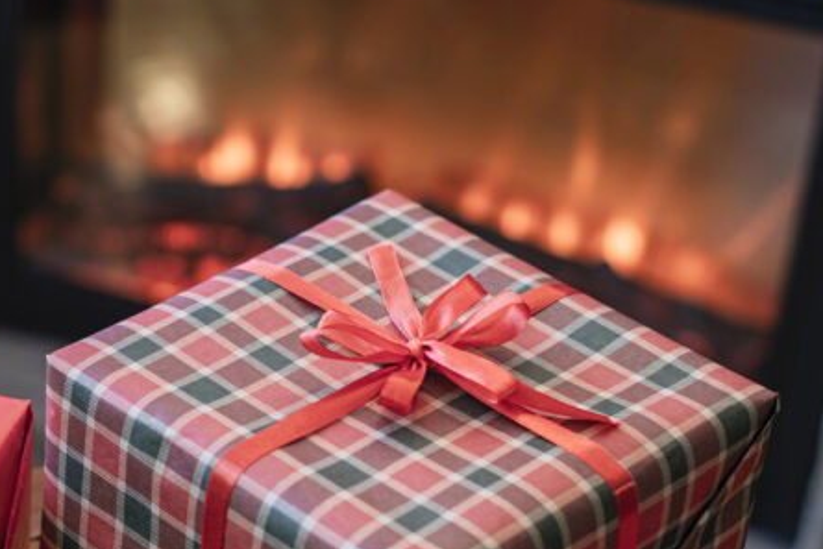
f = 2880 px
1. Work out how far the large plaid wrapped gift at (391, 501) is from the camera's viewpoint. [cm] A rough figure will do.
130 centimeters
